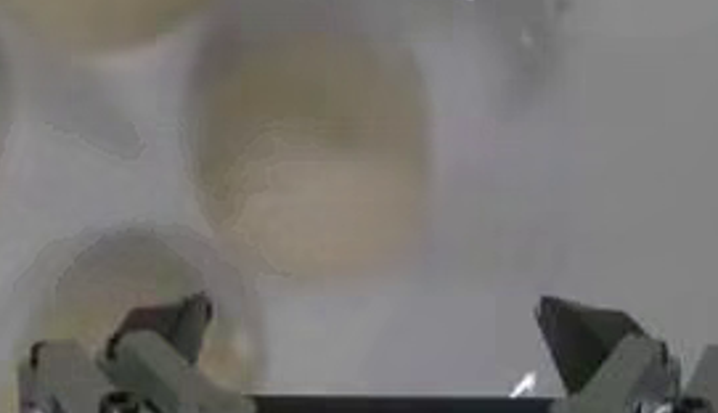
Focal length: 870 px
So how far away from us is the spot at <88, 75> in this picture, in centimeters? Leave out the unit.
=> 27.1
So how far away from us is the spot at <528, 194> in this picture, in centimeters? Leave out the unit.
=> 31.9
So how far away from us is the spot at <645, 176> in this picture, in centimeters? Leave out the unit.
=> 33.5
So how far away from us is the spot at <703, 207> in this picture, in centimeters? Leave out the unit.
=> 34.5
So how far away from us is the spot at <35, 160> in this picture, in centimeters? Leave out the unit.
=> 26.8
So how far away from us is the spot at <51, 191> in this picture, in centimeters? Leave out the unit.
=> 27.0
